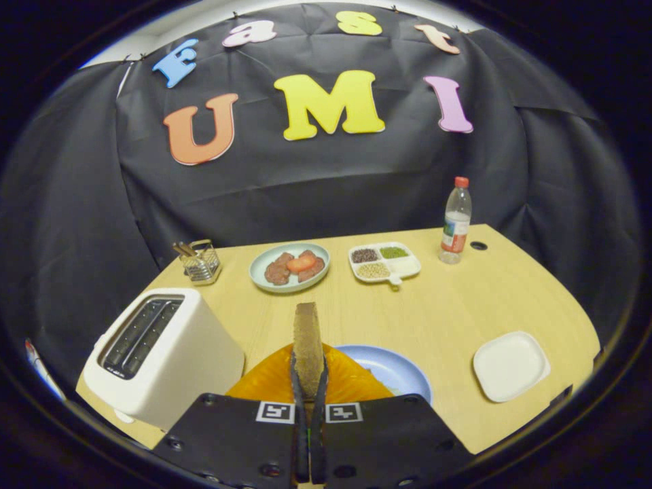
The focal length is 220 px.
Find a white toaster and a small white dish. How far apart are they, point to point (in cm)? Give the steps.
White toaster: pixel (165, 357), depth ≈ 13.1 cm
Small white dish: pixel (295, 248), depth ≈ 60.9 cm
Gap across the image ≈ 13.0 cm
Depth gap = 60.9 − 13.1 = 47.8 cm
Straight-line distance = √(gap across the image² + depth gap²) = √(13.0² + 47.8²) = 49.5 cm
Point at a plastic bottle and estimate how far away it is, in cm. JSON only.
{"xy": [458, 209], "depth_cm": 40.8}
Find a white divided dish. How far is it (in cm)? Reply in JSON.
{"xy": [403, 267], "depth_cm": 47.4}
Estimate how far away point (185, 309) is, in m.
0.191
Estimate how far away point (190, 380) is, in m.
0.146
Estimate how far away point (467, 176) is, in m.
0.678
